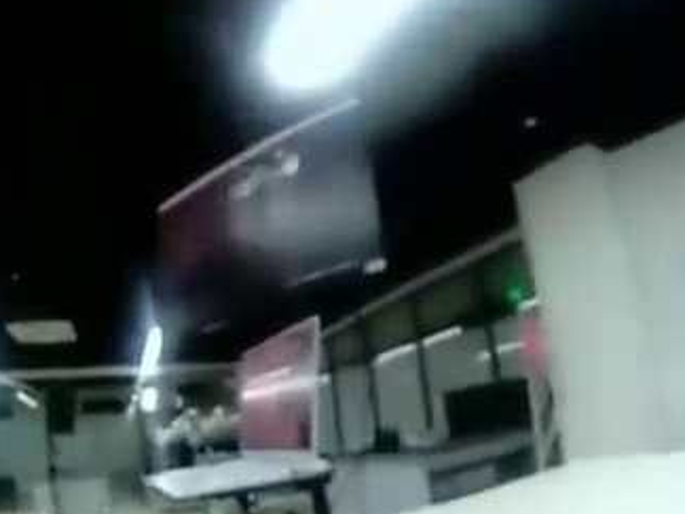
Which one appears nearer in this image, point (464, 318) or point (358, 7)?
point (358, 7)

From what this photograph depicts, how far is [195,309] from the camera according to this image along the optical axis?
933 millimetres

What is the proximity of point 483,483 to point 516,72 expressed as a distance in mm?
2622

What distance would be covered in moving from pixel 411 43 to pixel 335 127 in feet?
6.53

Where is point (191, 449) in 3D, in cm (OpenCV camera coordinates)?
(-156.6, 183.2, 401.3)

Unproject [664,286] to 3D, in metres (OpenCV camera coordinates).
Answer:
(2.079, 0.072, 2.387)

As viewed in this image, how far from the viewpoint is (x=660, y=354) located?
2303 millimetres

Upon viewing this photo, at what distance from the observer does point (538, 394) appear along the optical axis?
111.11 inches

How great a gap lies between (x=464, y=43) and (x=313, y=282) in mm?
2330

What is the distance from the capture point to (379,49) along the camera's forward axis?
250.5cm

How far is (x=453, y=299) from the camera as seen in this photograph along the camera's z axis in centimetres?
425.6

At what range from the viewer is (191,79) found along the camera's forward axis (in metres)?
2.35

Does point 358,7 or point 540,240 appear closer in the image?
point 358,7

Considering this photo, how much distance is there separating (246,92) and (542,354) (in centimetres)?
270.7

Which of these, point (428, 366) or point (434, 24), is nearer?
point (434, 24)

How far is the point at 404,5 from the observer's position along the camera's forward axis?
222.4cm

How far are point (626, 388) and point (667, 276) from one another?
2.665 feet

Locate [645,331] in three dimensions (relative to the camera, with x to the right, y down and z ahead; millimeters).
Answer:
(1983, 384, 2439)

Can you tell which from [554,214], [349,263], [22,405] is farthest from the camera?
[22,405]

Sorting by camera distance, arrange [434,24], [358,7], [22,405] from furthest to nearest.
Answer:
[22,405] > [434,24] > [358,7]

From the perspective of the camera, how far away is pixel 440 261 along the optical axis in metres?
4.52

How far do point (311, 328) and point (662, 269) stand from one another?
8.900ft

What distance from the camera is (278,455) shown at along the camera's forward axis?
2.495 feet
